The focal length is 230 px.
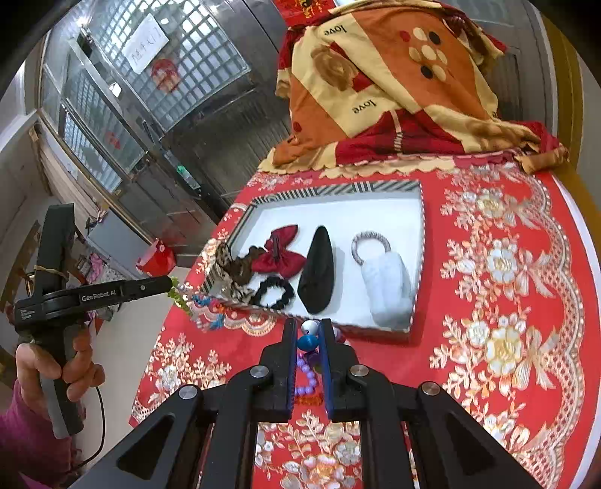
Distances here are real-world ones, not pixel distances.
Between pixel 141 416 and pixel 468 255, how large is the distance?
2.047 feet

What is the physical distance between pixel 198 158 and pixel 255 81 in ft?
1.895

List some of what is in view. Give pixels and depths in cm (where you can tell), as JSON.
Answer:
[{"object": "tray", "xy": [376, 211], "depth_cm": 34.4}, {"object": "multicoloured bead bracelet", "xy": [307, 343]}]

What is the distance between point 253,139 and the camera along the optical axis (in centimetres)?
83.7

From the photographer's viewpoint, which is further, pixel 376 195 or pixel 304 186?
pixel 304 186

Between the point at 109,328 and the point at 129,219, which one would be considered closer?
the point at 129,219

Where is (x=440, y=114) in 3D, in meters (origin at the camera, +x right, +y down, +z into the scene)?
(0.271, -0.299, 0.324)

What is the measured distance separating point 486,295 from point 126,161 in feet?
6.104

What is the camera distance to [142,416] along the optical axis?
305 millimetres

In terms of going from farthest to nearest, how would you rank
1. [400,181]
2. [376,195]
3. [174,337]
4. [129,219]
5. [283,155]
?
[129,219] → [283,155] → [174,337] → [376,195] → [400,181]

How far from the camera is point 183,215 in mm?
1474

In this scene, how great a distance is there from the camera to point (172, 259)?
229.9 cm

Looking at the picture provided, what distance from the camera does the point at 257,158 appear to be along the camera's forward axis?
3.043 feet

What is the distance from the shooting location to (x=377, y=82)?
0.374 metres

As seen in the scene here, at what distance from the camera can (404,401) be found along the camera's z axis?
60 millimetres

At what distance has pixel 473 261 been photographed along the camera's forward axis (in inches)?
9.15

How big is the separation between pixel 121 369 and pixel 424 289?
2778 millimetres

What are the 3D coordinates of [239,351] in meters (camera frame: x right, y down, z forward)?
(-0.091, 0.122, 0.309)
